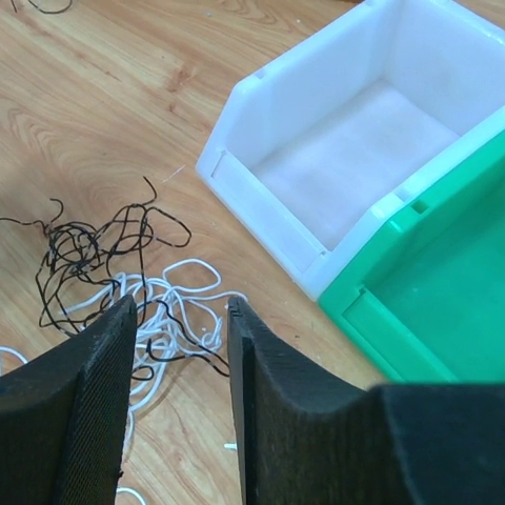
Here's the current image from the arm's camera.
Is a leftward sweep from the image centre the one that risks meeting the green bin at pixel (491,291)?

no

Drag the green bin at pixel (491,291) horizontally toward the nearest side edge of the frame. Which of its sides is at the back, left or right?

left

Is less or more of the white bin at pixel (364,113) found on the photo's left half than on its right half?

less

